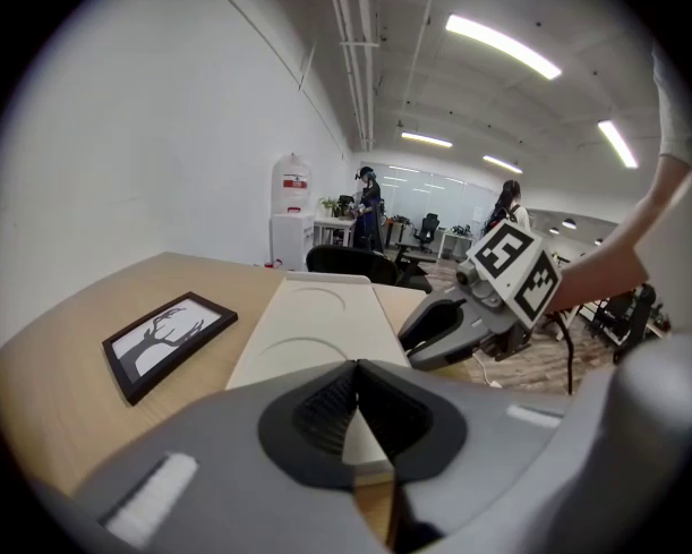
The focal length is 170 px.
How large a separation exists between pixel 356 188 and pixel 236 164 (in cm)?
425.5

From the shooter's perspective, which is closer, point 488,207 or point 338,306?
point 338,306

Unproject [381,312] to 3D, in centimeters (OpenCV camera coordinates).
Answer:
(4.4, 4.4, 20.9)

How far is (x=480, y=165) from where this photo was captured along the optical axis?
3480 mm

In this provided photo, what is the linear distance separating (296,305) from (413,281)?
3.980ft

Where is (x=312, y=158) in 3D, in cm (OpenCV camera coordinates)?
(-42.6, -148.4, 186.5)

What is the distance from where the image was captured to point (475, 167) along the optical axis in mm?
3543

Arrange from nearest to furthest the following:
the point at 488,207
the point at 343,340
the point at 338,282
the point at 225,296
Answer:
the point at 343,340 < the point at 338,282 < the point at 225,296 < the point at 488,207

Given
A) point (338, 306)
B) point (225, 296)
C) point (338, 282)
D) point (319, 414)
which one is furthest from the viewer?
point (225, 296)

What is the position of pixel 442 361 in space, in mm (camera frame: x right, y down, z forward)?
(103, 91, 156)

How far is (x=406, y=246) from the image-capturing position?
5.243 feet

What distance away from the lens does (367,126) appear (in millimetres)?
2878

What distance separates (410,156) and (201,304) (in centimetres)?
535.0

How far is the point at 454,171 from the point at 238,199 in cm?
520.3

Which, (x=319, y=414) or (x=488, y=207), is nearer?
(x=319, y=414)

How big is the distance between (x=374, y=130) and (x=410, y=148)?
111.7cm

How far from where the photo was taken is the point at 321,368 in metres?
0.091

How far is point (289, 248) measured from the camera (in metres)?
1.377

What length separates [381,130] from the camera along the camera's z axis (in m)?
3.808

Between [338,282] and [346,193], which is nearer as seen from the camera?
[338,282]

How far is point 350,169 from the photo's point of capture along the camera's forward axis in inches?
172.03

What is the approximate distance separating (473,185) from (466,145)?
1.126 metres

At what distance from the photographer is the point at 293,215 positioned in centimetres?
129.4
